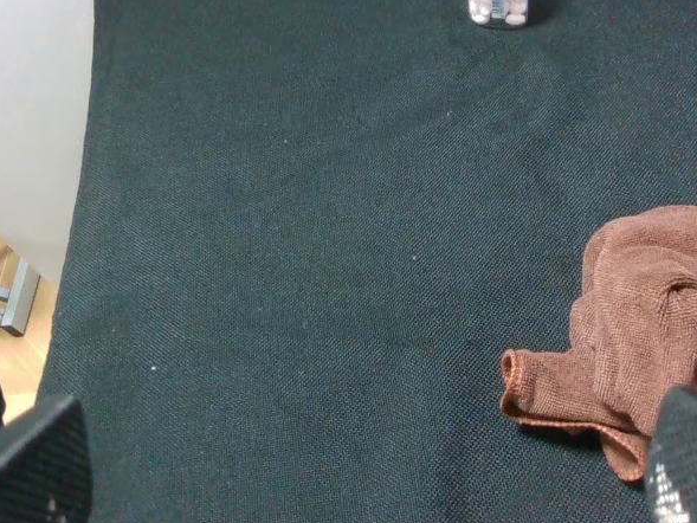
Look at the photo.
> Tell me the distance between the camera and the point at (150, 498).
Options: 25.6 centimetres | 37.1 centimetres
37.1 centimetres
> Give me the range from the camera to the point at (44, 382).
Options: 85.8 centimetres | 42.2 centimetres
42.2 centimetres
> depth of the cloth at (640, 323)
Options: 30.2 centimetres | 13.9 centimetres | 6.4 centimetres
30.2 centimetres
> Tell me the distance from the viewpoint to the point at (104, 490).
Options: 18.4 centimetres | 37.7 centimetres
37.7 centimetres
> camera to the point at (114, 146) distance pls
Options: 29.9 centimetres | 51.3 centimetres | 88.0 centimetres
51.3 centimetres
